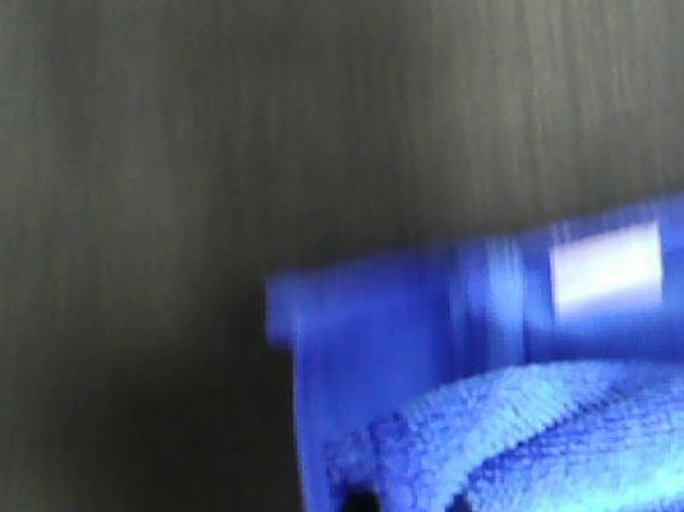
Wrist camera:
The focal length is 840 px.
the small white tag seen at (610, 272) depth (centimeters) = 17.2
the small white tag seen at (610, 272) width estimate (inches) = 0.6
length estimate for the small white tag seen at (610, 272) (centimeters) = 2.4
